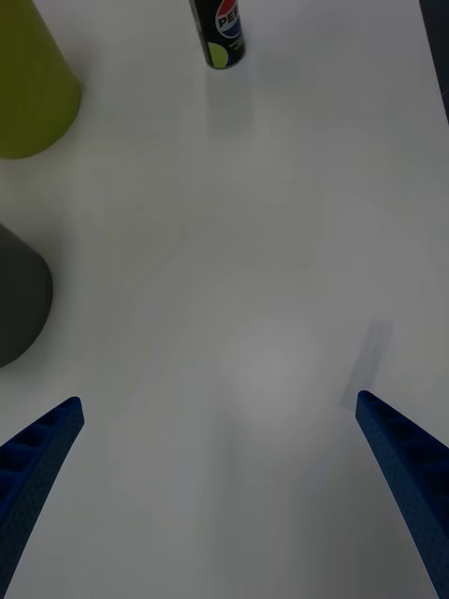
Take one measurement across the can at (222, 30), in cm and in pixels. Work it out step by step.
Real size: about 4.9 cm
Opposite edges: (199, 36), (240, 26)
Size in pixels = sqrt((240 - 199)^2 + (36 - 26)^2) = 42 px
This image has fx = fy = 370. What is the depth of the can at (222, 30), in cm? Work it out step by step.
Depth = focal length * real size / size in pixels = 370 * 4.9 / 42 = 43.2 cm
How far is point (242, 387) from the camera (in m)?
0.34
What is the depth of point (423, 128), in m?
0.38
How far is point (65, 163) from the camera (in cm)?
47.3
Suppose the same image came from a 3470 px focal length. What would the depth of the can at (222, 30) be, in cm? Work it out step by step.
Depth = focal length * real size / size in pixels = 3470 * 4.9 / 42 = 404.8 cm
